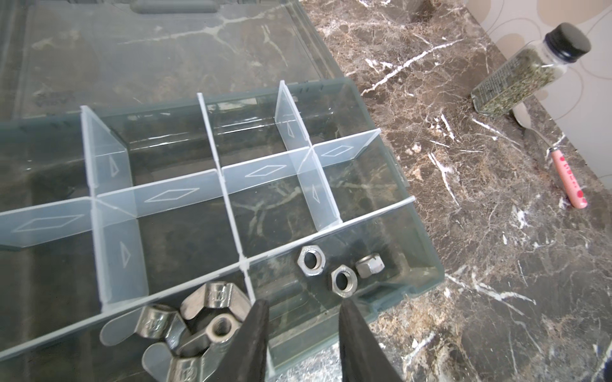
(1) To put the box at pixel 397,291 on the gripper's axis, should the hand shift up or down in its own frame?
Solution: Down.
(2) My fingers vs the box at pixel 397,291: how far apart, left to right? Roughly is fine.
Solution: Right 7 cm.
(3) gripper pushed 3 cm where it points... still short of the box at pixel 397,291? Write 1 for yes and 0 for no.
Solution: 1
